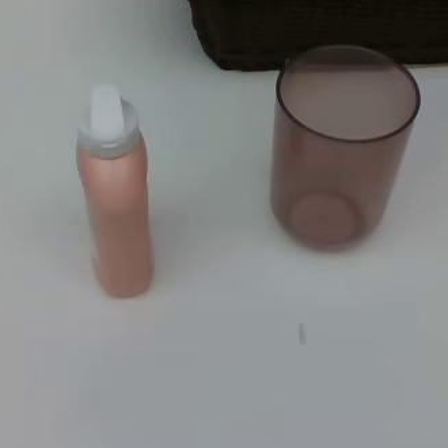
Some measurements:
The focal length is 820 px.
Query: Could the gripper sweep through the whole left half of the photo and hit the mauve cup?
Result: no
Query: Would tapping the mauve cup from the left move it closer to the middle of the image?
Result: no
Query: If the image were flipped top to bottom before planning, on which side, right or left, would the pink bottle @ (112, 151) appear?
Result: left
